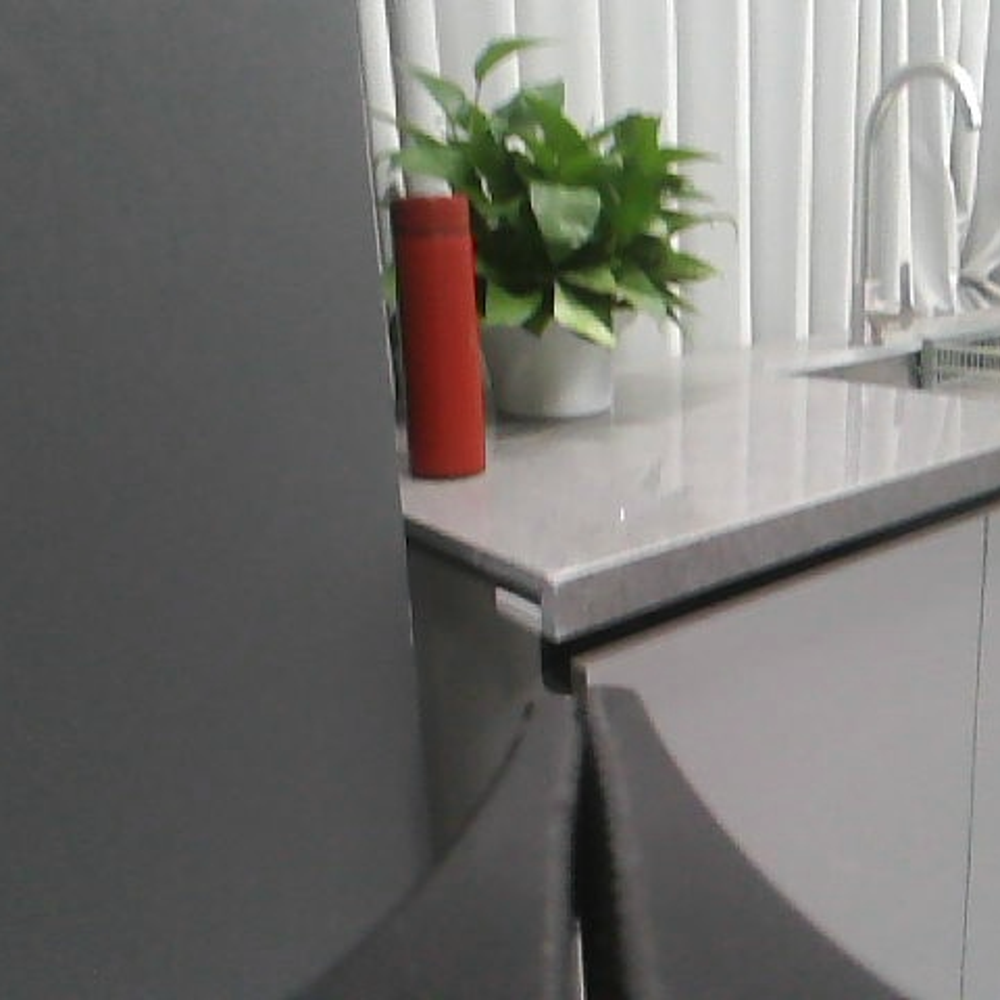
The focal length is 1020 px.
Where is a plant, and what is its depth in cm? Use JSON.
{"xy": [559, 219], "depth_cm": 104.4}
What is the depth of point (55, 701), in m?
0.501
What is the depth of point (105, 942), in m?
0.545
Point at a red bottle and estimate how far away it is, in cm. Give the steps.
Pixel: (436, 336)
Edges: (431, 197), (450, 478)
Span in the image = √((450 - 431)² + (478 - 197)²) = 282 px
True span ≈ 24.9 cm
Distance = focal length × true span / span in the image = 1020 × 24.9 / 282 = 90.1 cm
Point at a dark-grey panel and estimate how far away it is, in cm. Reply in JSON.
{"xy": [142, 461], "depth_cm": 50.7}
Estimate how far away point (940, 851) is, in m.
1.058
